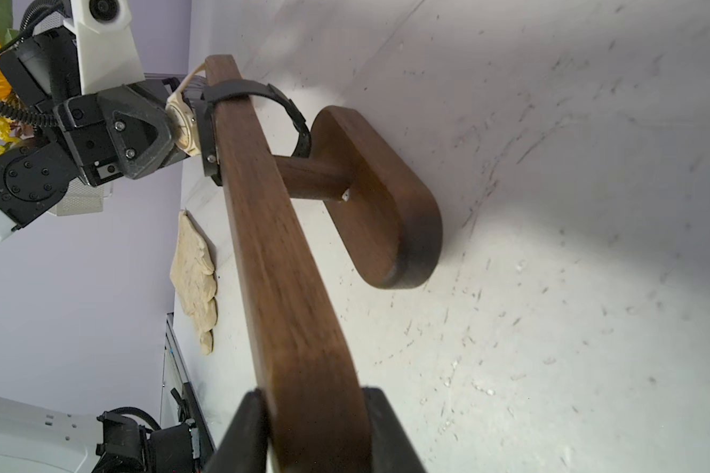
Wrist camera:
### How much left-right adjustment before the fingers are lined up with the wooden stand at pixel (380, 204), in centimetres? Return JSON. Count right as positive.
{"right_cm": 3.3}

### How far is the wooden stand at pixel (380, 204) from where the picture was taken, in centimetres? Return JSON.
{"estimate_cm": 17.9}

